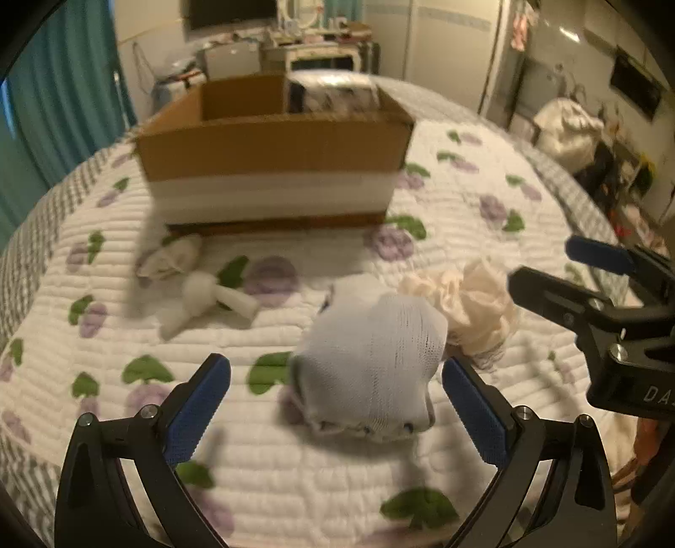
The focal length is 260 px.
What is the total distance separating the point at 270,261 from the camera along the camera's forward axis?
0.693 feet

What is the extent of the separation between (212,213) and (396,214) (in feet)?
0.571

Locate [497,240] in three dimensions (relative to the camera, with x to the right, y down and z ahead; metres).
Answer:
(0.179, -0.047, 0.244)

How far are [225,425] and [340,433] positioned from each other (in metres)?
0.072

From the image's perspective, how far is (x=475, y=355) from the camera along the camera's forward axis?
149mm

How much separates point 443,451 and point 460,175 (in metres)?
0.320

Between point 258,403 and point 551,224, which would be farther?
point 551,224

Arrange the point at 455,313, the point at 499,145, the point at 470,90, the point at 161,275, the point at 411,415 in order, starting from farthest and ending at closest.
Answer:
the point at 470,90, the point at 499,145, the point at 161,275, the point at 455,313, the point at 411,415

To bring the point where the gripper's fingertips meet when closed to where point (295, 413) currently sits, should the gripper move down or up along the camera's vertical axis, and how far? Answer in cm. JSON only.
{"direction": "down", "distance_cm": 4.3}

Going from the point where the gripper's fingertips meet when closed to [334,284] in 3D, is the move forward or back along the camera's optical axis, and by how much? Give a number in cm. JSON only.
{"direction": "forward", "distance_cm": 7.0}

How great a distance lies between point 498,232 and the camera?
0.252 meters

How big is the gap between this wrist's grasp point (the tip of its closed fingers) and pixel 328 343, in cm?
1.8

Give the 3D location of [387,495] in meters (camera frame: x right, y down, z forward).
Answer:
(0.027, 0.110, 0.099)

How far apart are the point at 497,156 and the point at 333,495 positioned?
494 millimetres

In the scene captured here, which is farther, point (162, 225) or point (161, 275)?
point (162, 225)

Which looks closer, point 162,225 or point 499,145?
point 162,225

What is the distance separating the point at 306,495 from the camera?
10.2 cm

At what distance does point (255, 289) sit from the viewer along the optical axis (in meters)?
0.198

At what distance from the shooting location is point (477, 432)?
7.4 cm

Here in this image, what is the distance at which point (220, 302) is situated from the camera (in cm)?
17.9

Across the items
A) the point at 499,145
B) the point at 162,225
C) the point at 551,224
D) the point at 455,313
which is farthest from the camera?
the point at 499,145

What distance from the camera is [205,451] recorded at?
119mm

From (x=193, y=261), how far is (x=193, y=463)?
0.157m

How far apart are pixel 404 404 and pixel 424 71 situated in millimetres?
2657

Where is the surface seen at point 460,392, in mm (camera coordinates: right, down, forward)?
(52, 45, 92)

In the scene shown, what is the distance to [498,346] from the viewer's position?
0.484 ft

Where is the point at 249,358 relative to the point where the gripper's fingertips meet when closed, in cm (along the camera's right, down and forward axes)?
(-5.8, 1.7, 3.7)
